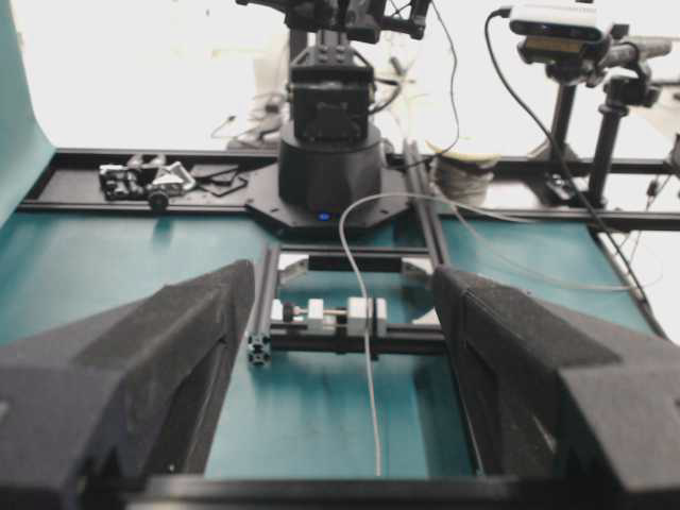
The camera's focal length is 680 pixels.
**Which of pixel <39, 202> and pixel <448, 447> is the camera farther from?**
Pixel <39, 202>.

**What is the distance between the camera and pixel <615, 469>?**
8.6 cm.

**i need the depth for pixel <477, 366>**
13.8 cm.

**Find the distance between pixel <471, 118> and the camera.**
112.1 cm.

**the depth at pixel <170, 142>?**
101.2 cm.

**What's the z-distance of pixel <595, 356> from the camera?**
9.7 cm.

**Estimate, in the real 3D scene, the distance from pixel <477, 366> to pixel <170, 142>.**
93.2 cm.

